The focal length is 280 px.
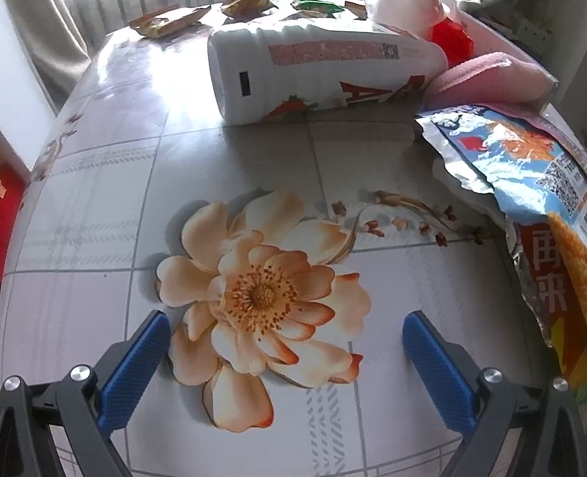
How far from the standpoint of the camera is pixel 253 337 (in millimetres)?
120

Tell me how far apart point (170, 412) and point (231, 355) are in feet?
0.134

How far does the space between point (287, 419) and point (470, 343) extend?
0.320 feet

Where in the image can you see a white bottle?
(310, 66)

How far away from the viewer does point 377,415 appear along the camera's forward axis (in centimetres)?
10.4

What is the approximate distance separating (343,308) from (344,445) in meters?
0.064

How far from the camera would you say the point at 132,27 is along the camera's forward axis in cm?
29.7

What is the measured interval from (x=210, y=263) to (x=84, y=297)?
0.257ft

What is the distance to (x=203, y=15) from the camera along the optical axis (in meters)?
0.310

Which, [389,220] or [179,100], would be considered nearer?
[389,220]

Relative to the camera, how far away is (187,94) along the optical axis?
20.5cm

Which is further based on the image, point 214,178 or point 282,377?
point 214,178

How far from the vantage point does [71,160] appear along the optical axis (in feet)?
0.565

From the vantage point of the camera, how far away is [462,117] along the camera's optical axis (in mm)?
135

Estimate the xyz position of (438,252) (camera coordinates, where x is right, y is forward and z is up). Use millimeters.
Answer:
(80, 142, -8)

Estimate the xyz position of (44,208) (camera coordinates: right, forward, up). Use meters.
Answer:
(-0.187, 0.151, 0.023)

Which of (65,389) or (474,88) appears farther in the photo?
(474,88)

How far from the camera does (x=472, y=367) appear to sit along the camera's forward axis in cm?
7.1
